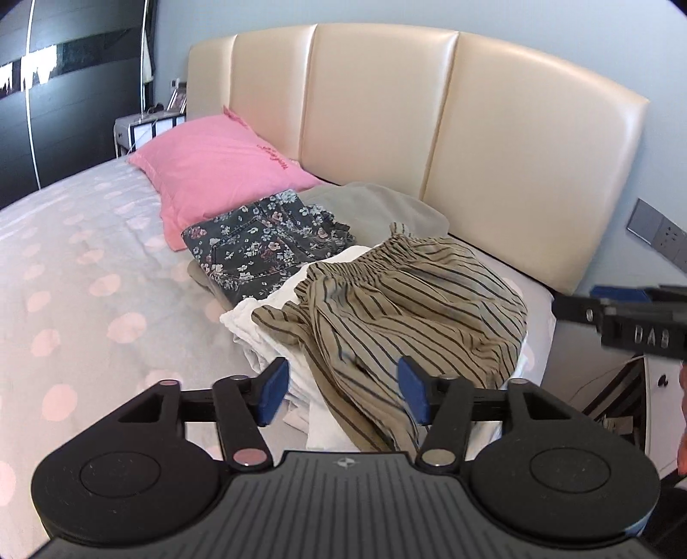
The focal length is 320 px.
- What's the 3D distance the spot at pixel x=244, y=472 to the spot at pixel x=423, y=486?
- I get 3.7 cm.
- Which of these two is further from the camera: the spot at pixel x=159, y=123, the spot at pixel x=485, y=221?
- The spot at pixel x=159, y=123 is the farther one.
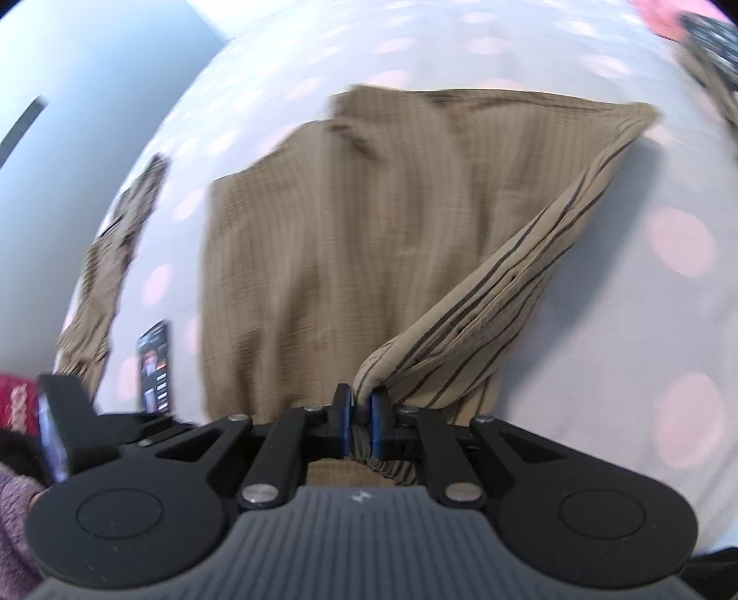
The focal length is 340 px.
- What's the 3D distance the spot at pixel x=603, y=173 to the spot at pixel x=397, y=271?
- I get 16.7 cm.
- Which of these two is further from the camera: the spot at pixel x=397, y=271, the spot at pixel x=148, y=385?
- The spot at pixel x=148, y=385 is the farther one.
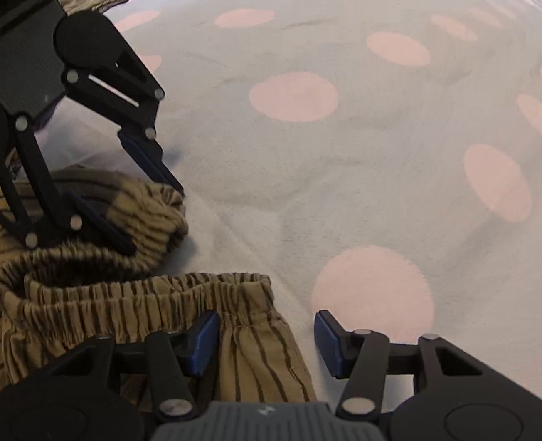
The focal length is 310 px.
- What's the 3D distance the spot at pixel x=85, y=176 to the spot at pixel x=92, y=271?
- I get 5.9 cm.
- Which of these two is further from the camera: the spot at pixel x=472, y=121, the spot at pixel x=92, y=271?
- The spot at pixel x=472, y=121 is the farther one.
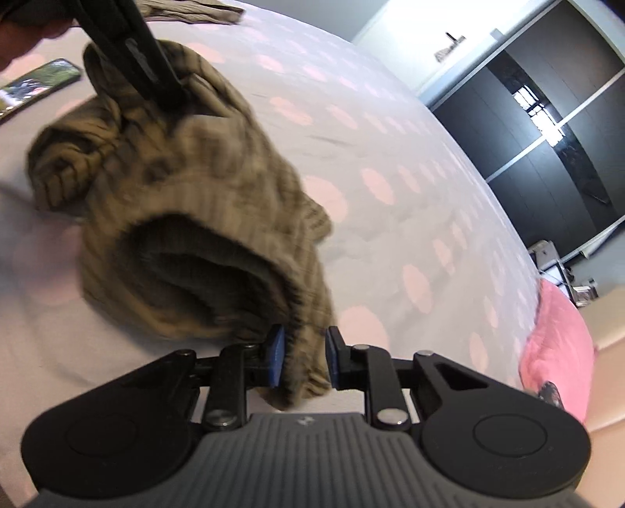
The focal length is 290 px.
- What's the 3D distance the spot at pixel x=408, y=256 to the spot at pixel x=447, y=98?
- I get 229.7 cm.
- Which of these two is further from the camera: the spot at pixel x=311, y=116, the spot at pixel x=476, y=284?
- The spot at pixel x=476, y=284 is the farther one.
